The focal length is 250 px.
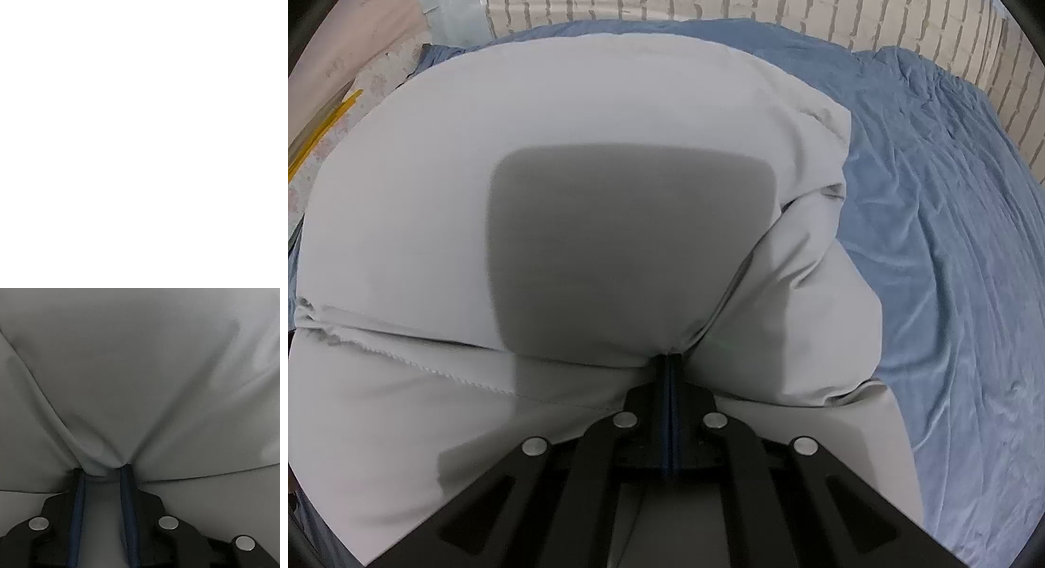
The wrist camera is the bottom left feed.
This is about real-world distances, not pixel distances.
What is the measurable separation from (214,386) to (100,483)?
0.064 metres

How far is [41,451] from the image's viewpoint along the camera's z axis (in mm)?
95

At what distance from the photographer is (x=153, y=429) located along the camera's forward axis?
102 mm

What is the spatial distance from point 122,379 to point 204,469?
0.189ft

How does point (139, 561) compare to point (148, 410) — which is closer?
point (139, 561)

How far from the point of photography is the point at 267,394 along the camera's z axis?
0.102 metres

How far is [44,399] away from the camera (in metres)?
0.090

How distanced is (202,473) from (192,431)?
2.4 cm

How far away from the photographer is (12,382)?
0.276ft

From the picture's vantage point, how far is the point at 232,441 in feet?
0.364

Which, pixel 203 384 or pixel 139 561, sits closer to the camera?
pixel 139 561

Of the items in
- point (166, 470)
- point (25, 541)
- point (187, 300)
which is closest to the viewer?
point (25, 541)

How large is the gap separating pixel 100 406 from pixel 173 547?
0.186 feet

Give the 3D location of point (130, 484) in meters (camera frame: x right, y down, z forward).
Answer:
(-0.003, 0.021, 0.095)

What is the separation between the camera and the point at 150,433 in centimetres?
10.3

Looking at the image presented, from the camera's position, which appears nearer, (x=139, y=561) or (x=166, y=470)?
(x=139, y=561)

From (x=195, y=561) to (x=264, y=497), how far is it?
0.221 feet

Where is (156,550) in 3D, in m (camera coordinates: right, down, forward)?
(0.006, 0.034, 0.066)

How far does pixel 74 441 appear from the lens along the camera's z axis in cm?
9.6

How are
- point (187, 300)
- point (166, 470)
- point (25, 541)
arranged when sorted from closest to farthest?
point (25, 541) < point (187, 300) < point (166, 470)

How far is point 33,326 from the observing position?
0.267ft

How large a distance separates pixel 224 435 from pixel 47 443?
0.075 meters

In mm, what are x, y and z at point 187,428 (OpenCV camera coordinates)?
(20, 0, 104)
